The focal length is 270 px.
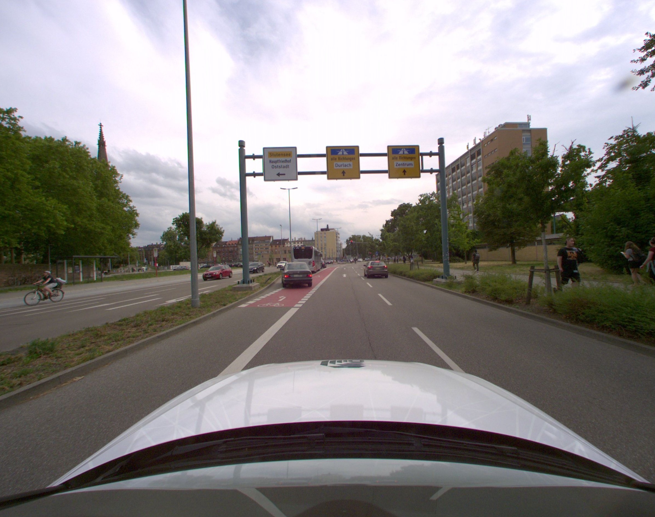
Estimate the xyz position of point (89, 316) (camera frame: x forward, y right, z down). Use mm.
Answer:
(9090, -7739, 1888)

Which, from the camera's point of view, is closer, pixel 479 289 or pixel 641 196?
pixel 479 289

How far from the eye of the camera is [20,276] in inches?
1171

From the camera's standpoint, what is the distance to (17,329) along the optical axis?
7.78 meters

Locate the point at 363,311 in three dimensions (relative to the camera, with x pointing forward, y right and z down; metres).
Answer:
(7.81, 1.09, 1.54)

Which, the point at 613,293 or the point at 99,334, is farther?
the point at 99,334

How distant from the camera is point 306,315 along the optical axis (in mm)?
7365

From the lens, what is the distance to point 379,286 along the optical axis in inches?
593

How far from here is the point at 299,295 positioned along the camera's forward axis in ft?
37.8

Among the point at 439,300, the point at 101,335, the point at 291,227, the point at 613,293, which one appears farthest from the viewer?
the point at 291,227

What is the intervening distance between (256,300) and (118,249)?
5189cm

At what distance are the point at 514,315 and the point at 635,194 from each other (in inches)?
493

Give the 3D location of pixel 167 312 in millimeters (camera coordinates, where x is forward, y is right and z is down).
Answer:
(7982, -4614, 1562)

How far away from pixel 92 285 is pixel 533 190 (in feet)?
105

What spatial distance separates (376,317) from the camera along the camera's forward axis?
6982 mm

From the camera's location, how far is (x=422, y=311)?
749 cm

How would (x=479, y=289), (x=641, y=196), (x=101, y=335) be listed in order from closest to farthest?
1. (x=101, y=335)
2. (x=479, y=289)
3. (x=641, y=196)

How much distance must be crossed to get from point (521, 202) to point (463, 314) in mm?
3667

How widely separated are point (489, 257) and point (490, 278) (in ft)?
136

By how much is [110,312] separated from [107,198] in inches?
1623

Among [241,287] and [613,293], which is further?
[241,287]

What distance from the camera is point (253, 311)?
8304mm

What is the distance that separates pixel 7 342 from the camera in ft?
20.3
